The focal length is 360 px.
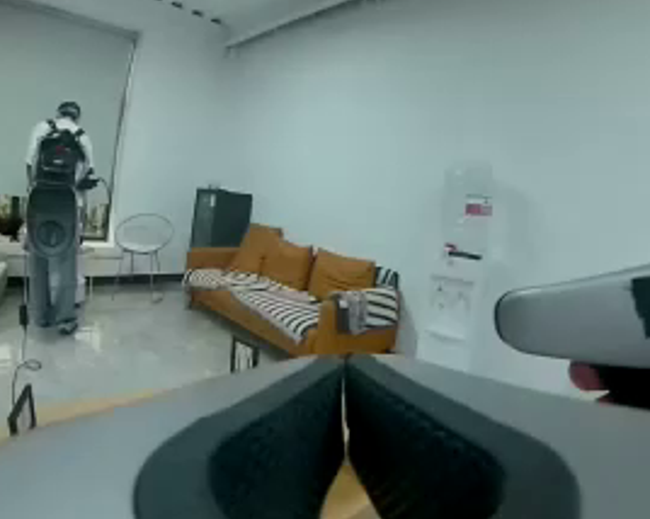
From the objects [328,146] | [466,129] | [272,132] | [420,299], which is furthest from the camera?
[272,132]

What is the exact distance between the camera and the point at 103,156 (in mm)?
3179

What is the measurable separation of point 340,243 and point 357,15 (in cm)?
179.7

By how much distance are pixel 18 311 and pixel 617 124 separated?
3.912 m

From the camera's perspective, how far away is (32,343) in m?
1.967

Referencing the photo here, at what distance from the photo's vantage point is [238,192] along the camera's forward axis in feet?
11.642

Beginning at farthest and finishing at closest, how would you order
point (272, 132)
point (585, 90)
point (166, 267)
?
point (166, 267), point (272, 132), point (585, 90)

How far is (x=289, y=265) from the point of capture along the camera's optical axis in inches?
108.74

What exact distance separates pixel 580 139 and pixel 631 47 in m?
0.562

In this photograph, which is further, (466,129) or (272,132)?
(272,132)

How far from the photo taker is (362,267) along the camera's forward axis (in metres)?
2.321

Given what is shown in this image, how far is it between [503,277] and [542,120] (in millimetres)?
886

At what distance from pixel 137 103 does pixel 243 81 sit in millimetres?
1109

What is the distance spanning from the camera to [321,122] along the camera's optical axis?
2.747 m

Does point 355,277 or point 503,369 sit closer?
point 503,369

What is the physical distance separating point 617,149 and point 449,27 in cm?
127.1

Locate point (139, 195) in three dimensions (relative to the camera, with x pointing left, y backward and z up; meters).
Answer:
(1.834, -3.371, 0.580)

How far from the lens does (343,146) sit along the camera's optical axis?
8.565 feet

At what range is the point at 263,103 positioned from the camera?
128.15 inches

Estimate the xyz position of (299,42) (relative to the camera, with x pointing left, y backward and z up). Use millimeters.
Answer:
(247, -2885, 1925)

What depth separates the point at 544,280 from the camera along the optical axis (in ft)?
5.735

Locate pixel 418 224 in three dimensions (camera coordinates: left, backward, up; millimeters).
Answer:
(-583, -2236, 210)

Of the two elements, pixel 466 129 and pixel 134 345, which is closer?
pixel 466 129
